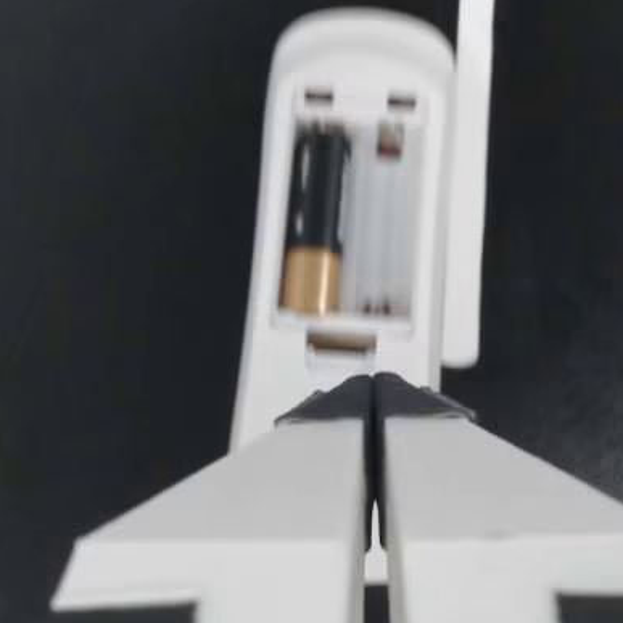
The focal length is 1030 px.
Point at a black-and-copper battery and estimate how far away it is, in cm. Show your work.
Location: (311, 282)
Opposite edges: (286, 217), (341, 221)
Size in the image = √((341 − 286)² + (221 − 217)²) = 55 px
Real size ≈ 1.3 cm
Depth = focal length × real size / size in the image = 1030 × 1.3 / 55 = 24.3 cm
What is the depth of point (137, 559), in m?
0.065
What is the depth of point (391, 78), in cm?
25.0
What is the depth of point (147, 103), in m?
0.268
